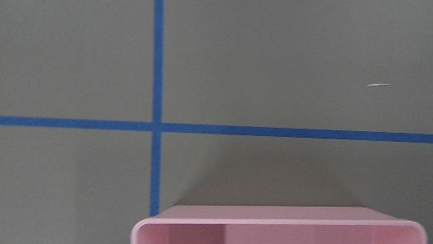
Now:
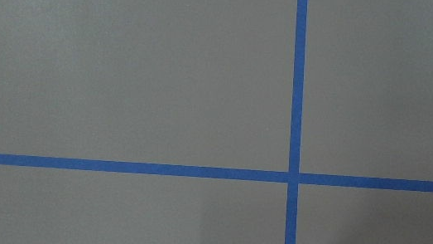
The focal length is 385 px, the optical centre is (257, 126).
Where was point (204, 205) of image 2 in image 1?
[76, 153]
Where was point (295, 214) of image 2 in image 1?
[158, 158]
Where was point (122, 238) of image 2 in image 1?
[4, 183]
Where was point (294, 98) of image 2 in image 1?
[156, 55]
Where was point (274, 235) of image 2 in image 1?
[140, 177]
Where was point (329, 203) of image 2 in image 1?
[188, 148]
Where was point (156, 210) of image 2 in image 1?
[33, 158]
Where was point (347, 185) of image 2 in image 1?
[204, 132]
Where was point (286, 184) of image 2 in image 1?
[150, 132]
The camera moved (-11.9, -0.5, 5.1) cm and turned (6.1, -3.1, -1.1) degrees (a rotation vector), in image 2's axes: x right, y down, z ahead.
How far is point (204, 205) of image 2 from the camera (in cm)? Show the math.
Same point in image 1: (76, 153)
Lens distortion: small
Corrected for the turn = (76, 153) rotated by (-6.1, 3.1, 1.1) degrees = (98, 190)
Disparity in x = 98 − 204 = -106 px
Pixels from centre = 98 − 257 = -159 px
Depth = (focal length × move right − pixels from centre × move ahead) / disparity = (385 × (-11.9) − (-159) × 5.1) / (-106) = (-4581.5 − (-810.9)) / (-106) = -3770.6 / (-106) = 35.6 cm
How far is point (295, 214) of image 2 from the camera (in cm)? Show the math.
Same point in image 1: (158, 158)
Lens distortion: small
Corrected for the turn = (158, 158) rotated by (-6.1, 3.1, 1.1) degrees = (178, 197)
Disparity in x = 178 − 295 = -117 px
Pixels from centre = 178 − 257 = -79 px
Depth = (focal length × move right − pixels from centre × move ahead) / disparity = (385 × (-11.9) − (-79) × 5.1) / (-117) = (-4581.5 − (-402.9)) / (-117) = -4178.6 / (-117) = 35.7 cm
